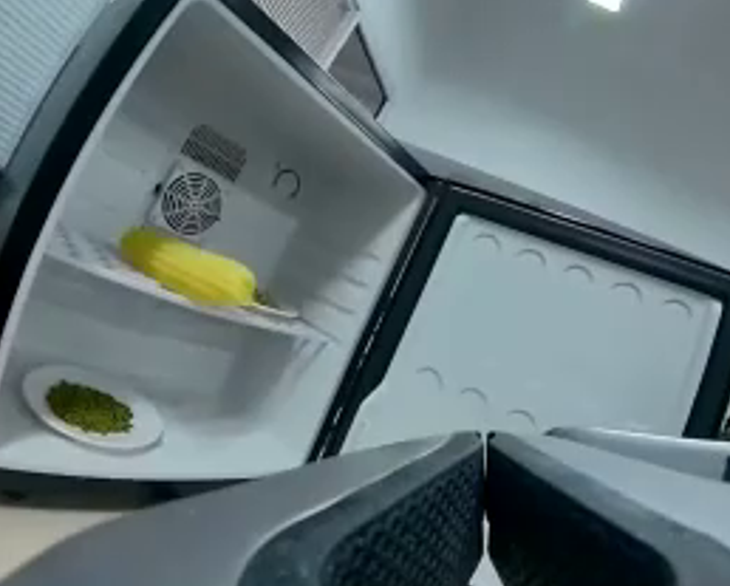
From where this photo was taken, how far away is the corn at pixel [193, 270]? The distance from the camera to the corn at pixel [193, 270] is 0.426 m.
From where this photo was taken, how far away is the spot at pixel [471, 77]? The distance from the camera to the spot at pixel [471, 77] is 2.926 m.
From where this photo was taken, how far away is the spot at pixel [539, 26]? The distance from the camera to the spot at pixel [539, 26] is 2.433 m.
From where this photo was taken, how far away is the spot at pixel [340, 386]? The distance from the camera to the spot at pixel [340, 386] is 0.562 m.
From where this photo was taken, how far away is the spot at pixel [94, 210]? The distance from the camera to the spot at pixel [94, 210] is 0.491 m.
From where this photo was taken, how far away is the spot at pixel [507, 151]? The distance from the camera to the spot at pixel [507, 151] is 2.730 m.
